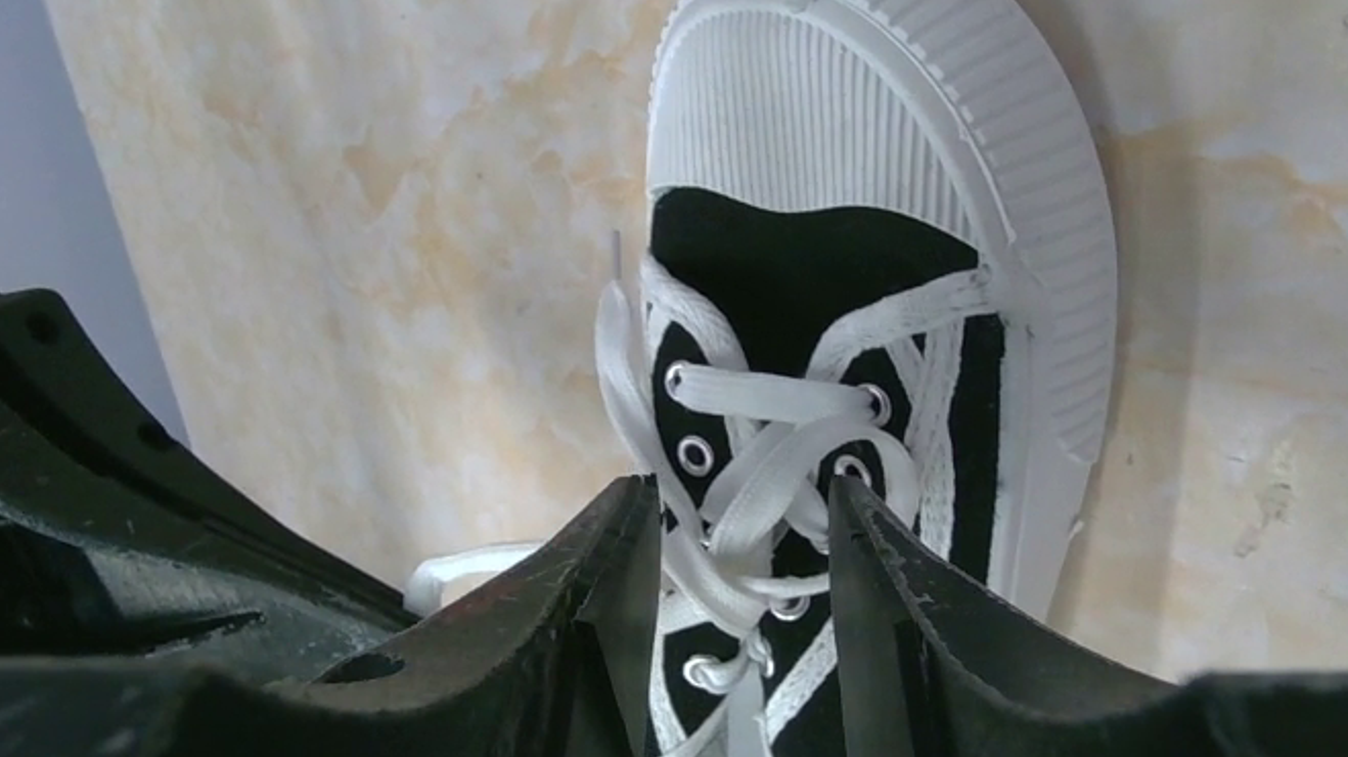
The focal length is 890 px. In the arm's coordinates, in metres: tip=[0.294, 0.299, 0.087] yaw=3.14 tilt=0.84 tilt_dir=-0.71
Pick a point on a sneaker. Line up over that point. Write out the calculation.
Sneaker: at (866, 338)
Spot straight below the gripper: (819, 447)
Error right in the image ≈ 0.006 m
Error up in the image ≈ 0.022 m
Image right, in the arm's axes = (cos(yaw), sin(yaw)) = (cos(3.14), sin(3.14)) = (-1.000, 0.002)
Image up, in the arm's axes = (-sin(yaw), cos(yaw)) = (-0.002, -1.000)
Move = error right * image right + error up * image up = 0.006 * (-1.000, 0.002) + 0.022 * (-0.002, -1.000) = (-0.006, -0.022) m
New position = tip + move = (0.294, 0.299) + (-0.006, -0.022) = (0.288, 0.277) m
Distance to move = sqrt((-0.006)^2 + (-0.022)^2) = 0.023 m
Lined up before the move (within 0.02 m)? 0.023 >= 0.02, so no
